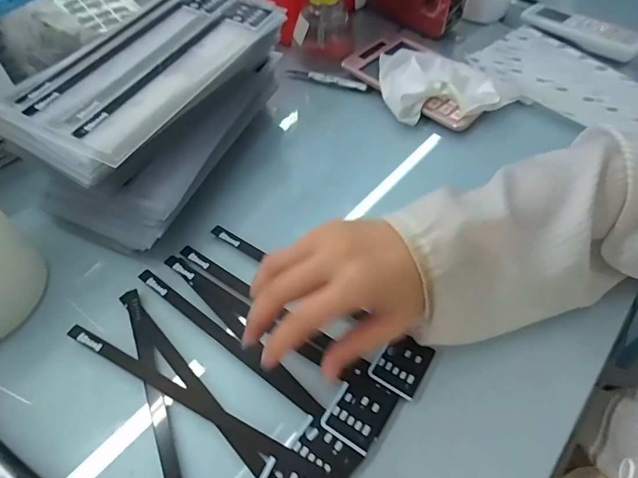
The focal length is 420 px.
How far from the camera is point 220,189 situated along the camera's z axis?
0.53 meters

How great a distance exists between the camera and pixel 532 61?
21.46 inches

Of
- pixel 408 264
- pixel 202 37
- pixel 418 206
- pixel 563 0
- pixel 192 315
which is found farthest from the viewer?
pixel 563 0

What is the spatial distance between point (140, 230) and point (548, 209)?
313mm

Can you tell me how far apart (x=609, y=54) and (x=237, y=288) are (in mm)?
559

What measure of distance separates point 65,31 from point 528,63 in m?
0.54

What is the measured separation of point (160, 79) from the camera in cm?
34.7

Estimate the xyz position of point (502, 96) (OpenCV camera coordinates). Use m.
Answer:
(0.212, -0.165, 0.486)

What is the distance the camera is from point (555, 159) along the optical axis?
315 mm

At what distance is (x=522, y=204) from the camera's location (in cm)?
29.2

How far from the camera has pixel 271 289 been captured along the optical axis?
0.27 metres

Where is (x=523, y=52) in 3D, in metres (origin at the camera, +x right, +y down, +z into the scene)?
(0.272, -0.248, 0.558)

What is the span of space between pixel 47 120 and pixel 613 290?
46.3 centimetres

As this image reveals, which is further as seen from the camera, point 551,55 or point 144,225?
point 551,55

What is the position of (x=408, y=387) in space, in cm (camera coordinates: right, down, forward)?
(6.6, 10.9, 30.8)

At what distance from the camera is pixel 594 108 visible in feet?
1.62

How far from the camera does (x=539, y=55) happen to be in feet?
1.82

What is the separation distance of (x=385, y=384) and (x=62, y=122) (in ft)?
1.03

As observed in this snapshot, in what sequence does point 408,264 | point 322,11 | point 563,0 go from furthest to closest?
1. point 563,0
2. point 322,11
3. point 408,264

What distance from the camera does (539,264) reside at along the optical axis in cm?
28.4

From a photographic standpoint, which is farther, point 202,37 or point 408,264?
point 202,37

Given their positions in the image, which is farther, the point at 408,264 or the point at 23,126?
the point at 23,126

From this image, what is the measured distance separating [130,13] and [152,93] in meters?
0.20
